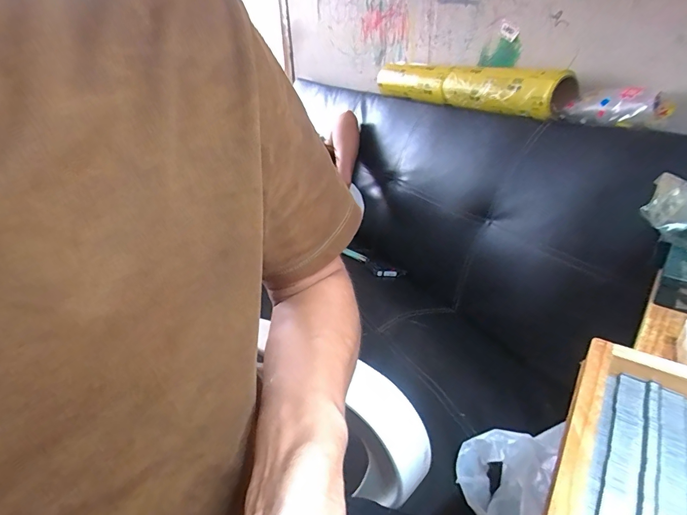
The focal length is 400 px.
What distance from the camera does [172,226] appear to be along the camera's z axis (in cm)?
20.1

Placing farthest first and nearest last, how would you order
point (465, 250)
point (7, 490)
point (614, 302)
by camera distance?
point (465, 250) → point (614, 302) → point (7, 490)

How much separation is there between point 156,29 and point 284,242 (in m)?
0.149

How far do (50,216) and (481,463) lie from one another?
61.2 cm

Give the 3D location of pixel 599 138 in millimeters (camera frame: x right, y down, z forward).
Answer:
(478, -222, 745)

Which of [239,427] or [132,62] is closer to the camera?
[132,62]

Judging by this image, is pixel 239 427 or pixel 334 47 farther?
pixel 334 47

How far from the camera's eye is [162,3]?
7.40 inches

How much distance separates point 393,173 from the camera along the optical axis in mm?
1185

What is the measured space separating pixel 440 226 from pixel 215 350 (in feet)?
2.772

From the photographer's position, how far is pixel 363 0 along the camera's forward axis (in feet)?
4.903

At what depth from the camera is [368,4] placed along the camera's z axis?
1.472 metres

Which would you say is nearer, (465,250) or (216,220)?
(216,220)

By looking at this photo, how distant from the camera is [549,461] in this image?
19.96 inches

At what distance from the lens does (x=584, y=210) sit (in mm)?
713

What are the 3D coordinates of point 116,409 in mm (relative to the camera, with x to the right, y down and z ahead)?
(-117, 79, 206)

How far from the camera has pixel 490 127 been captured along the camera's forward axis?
0.942 meters

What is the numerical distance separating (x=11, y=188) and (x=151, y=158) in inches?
2.28

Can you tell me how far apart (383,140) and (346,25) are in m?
0.685

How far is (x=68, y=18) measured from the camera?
0.164 metres

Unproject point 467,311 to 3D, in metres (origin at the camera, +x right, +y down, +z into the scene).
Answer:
(0.292, 0.129, 0.942)

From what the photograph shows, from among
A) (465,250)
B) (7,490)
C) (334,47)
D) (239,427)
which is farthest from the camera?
(334,47)

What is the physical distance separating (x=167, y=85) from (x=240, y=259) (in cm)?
9.8
